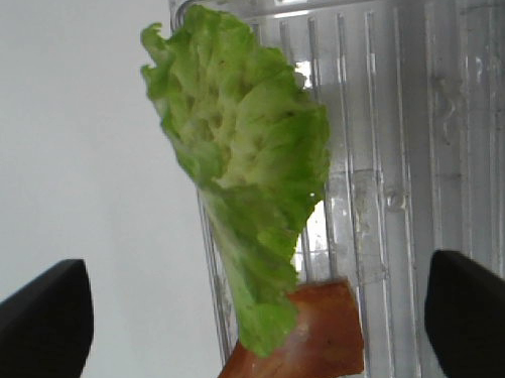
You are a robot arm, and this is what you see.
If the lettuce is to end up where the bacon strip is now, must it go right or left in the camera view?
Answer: Right
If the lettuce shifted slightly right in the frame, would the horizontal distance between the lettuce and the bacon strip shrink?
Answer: Yes
